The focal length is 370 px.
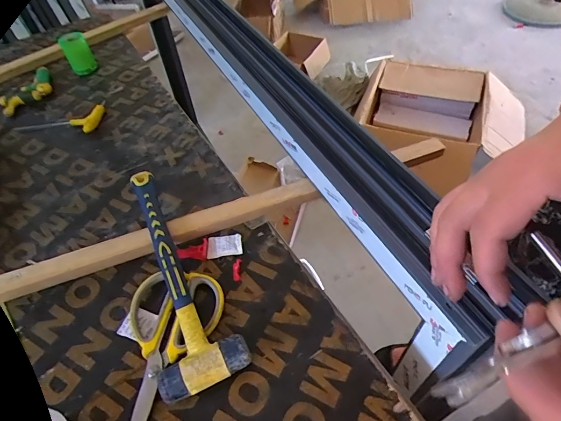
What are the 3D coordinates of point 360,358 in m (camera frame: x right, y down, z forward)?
(0.072, 0.132, 0.332)

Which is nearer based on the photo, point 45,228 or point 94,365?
point 94,365

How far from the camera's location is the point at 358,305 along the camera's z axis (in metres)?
1.215

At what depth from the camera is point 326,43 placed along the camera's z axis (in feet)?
6.861

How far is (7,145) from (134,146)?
0.209 m

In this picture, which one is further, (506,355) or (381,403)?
(381,403)

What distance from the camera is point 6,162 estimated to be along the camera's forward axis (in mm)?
531

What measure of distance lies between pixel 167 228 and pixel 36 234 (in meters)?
0.175

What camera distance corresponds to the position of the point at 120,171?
0.513 m

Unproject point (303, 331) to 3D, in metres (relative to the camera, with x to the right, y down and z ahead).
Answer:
(0.022, 0.115, 0.354)

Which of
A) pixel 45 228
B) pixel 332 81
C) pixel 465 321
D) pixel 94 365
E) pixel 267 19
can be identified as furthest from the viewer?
pixel 267 19

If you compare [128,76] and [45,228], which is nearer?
[45,228]

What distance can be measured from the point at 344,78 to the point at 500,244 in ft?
6.216

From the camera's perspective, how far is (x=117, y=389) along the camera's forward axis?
13.08 inches

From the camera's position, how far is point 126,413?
1.050ft

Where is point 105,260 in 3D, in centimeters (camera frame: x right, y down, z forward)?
(-19.0, 5.4, 40.4)

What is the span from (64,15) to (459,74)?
1731 mm

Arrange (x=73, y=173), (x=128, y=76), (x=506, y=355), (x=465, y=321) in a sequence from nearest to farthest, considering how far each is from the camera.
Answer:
(x=506, y=355) → (x=465, y=321) → (x=73, y=173) → (x=128, y=76)

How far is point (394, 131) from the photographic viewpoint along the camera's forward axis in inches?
61.07

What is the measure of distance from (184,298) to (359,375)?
0.573 ft

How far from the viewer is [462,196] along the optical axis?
249 mm

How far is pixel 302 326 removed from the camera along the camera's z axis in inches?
14.04

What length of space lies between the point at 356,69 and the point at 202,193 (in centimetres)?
172.2
